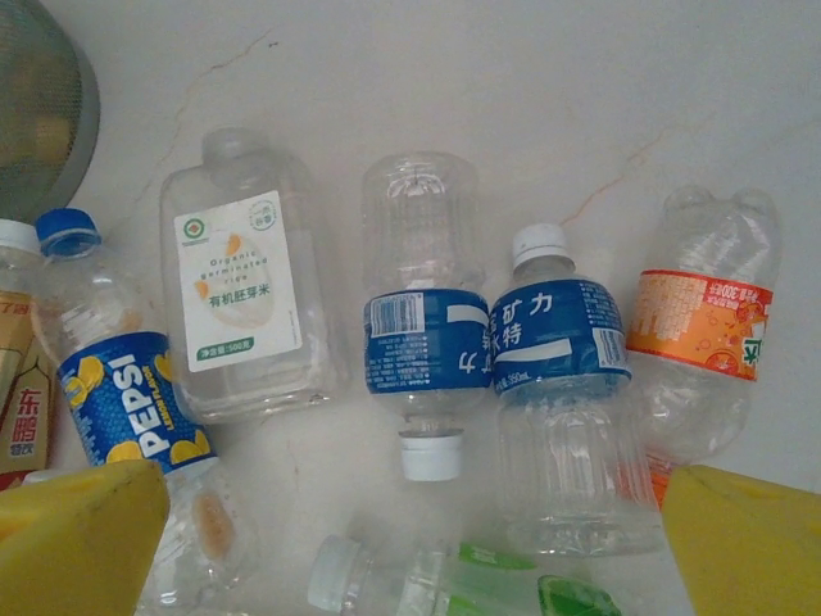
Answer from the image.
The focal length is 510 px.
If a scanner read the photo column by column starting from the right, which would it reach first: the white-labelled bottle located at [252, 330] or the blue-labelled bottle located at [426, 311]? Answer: the blue-labelled bottle
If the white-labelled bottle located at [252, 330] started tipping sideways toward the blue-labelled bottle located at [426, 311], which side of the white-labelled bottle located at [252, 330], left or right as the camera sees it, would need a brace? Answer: right
